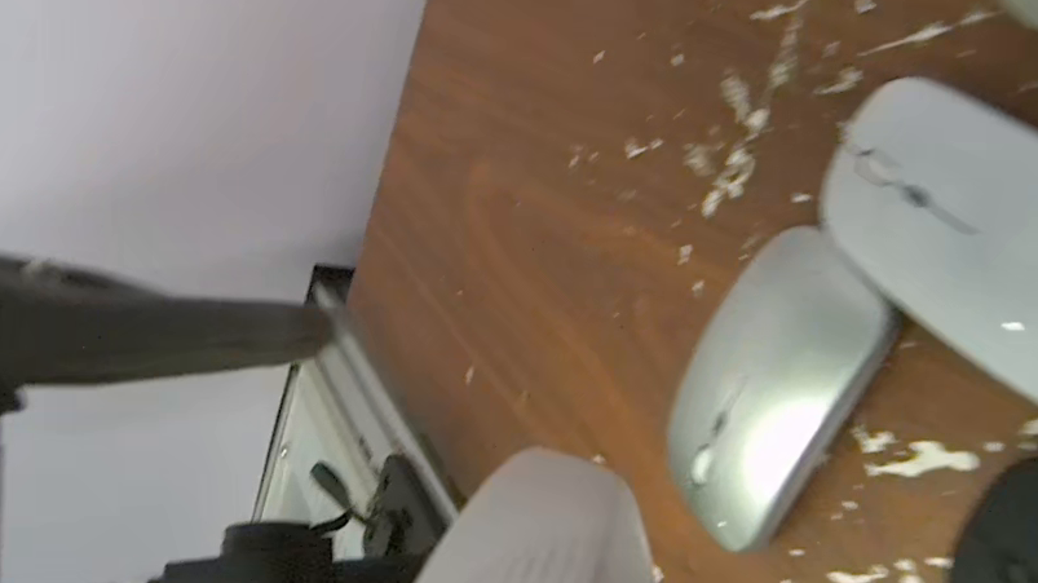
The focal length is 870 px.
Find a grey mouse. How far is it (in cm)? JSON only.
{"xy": [795, 336], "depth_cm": 28.0}
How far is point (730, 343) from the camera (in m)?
0.301
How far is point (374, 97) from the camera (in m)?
0.657
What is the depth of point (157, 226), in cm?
62.2
